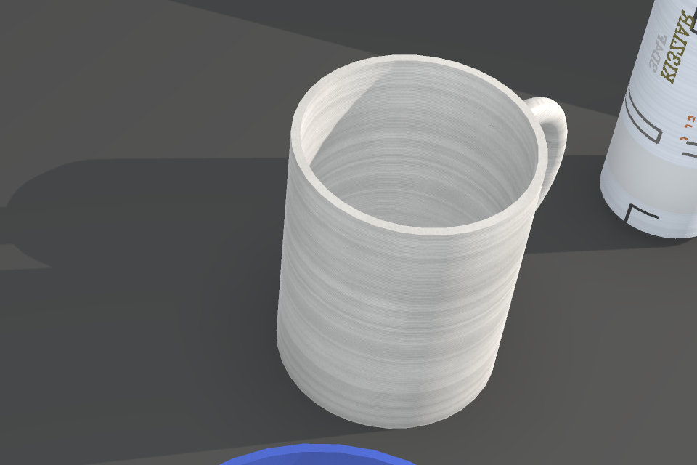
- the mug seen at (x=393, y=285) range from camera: 43cm
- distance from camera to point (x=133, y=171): 57cm
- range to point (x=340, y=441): 49cm
